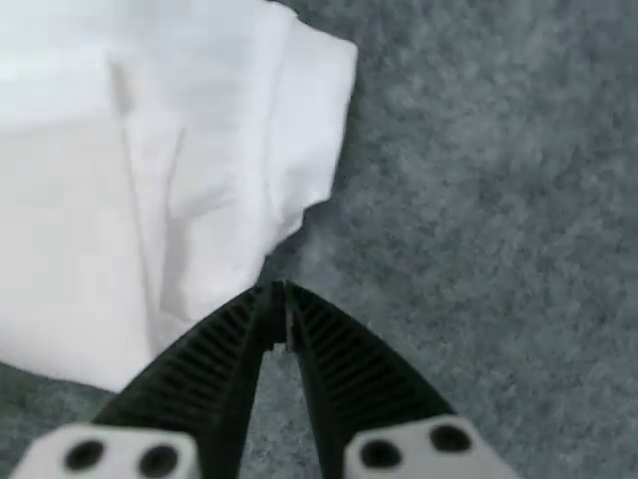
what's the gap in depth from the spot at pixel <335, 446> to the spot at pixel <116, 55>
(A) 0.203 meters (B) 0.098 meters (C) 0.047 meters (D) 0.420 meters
C
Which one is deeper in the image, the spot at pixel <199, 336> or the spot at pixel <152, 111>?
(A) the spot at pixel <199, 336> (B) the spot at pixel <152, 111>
B
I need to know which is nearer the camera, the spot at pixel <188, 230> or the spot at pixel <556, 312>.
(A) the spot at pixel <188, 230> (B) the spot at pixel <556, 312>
A
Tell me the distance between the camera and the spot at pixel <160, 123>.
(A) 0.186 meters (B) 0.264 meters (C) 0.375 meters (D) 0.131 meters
D
